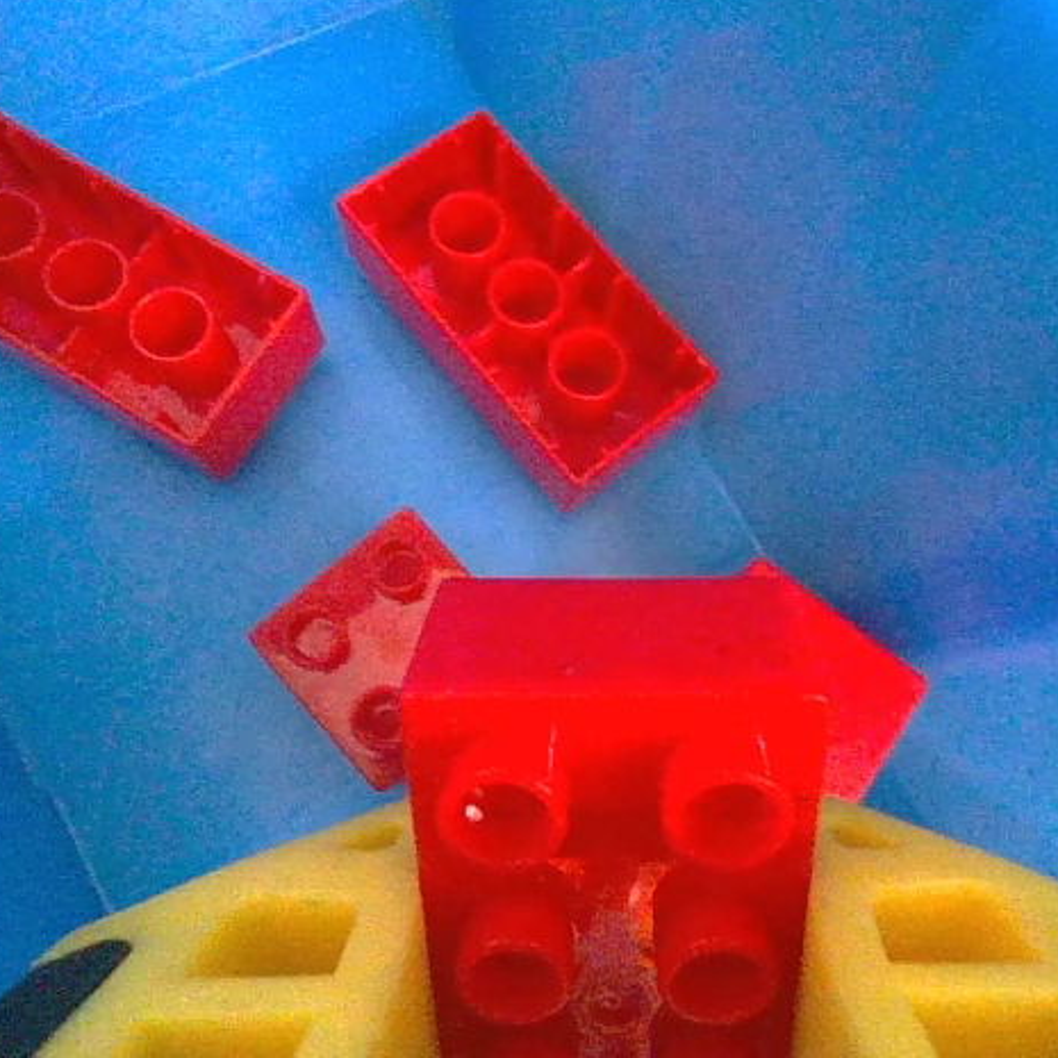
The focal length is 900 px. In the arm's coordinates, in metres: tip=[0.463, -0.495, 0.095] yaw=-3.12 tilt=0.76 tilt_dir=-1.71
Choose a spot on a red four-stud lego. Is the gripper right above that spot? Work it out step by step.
Red four-stud lego: pixel (615, 827)
Spot straight below the gripper: (608, 849)
Gap right in the image: about -0.004 m
Gap up in the image: about 0.003 m
Image right, in the arm's axes = (cos(yaw), sin(yaw)) = (cos(-3.12), sin(-3.12)) = (-1.000, -0.022)
Image up, in the arm's axes = (-sin(yaw), cos(yaw)) = (0.022, -1.000)
Move = gap right * image right + gap up * image up = -0.004 * (-1.000, -0.022) + 0.003 * (0.022, -1.000) = (0.004, -0.003) m
New position = tip + move = (0.463, -0.495) + (0.004, -0.003) = (0.467, -0.498) m
Distance to move = sqrt(0.004^2 + (-0.003)^2) = 0.005 m
Lined up (within 0.02 m)? 0.005 < 0.02, so yes
